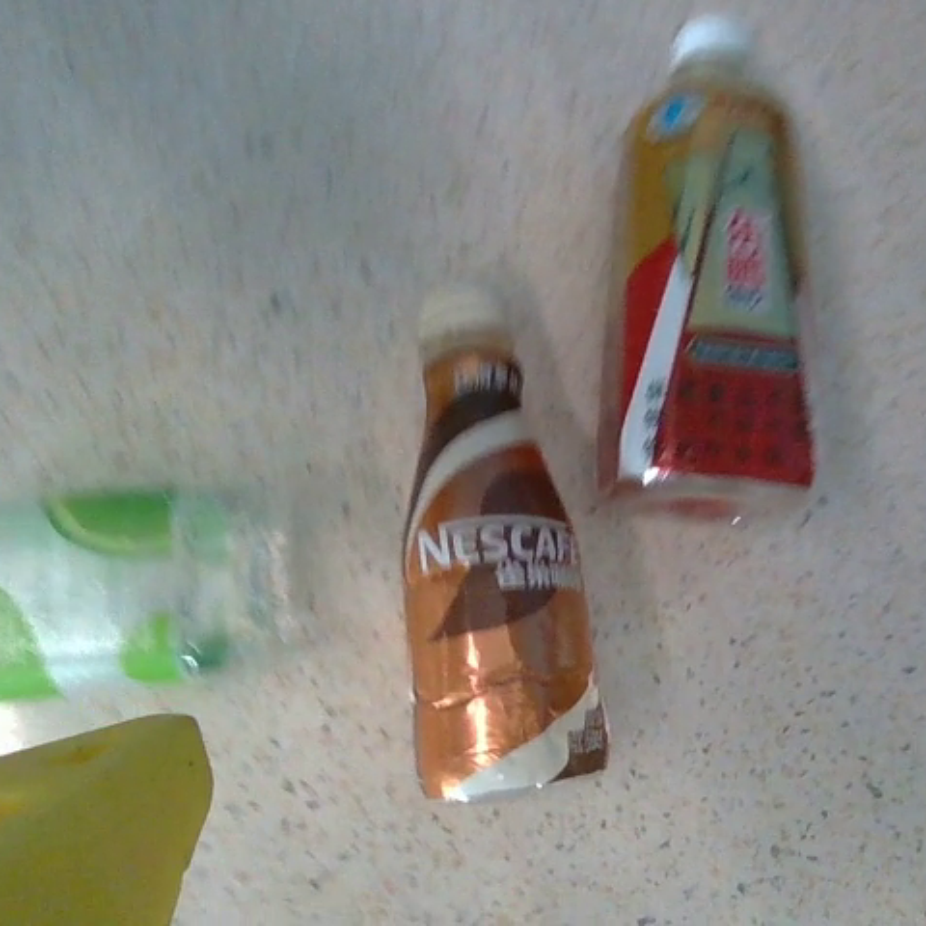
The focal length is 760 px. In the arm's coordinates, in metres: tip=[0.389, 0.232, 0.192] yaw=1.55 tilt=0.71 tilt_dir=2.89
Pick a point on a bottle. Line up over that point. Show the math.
Bottle: at (500, 635)
Where the gripper would land: (490, 694)
Gap right in the picture ≈ 0.003 m
Gap up in the picture ≈ 0.016 m
Picture right, in the arm's axes = (cos(yaw), sin(yaw)) = (cos(1.55), sin(1.55)) = (0.021, 1.000)
Picture up, in the arm's axes = (-sin(yaw), cos(yaw)) = (-1.000, 0.021)
Move = gap right × picture right + gap up × picture up = 0.003 × (0.021, 1.000) + 0.016 × (-1.000, 0.021) = (-0.016, 0.003) m
Target = tip + move = (0.389, 0.232) + (-0.016, 0.003) = (0.373, 0.235) m
Distance to move = √((-0.016)² + 0.003²) = 0.016 m
Already lined up (within 0.02 m)? 0.016 < 0.02, so yes
